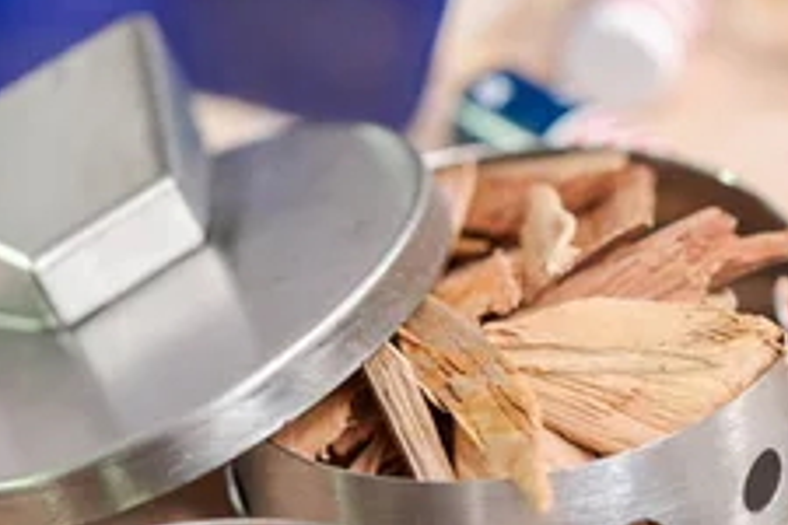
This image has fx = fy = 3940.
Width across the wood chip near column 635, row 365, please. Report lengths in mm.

17 mm

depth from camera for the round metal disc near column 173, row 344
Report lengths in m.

0.478 m

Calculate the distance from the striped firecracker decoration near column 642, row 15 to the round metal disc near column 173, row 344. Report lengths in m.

0.109 m

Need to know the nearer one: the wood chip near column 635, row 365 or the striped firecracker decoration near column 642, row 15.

the wood chip

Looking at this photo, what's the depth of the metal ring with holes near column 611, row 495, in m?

0.457 m

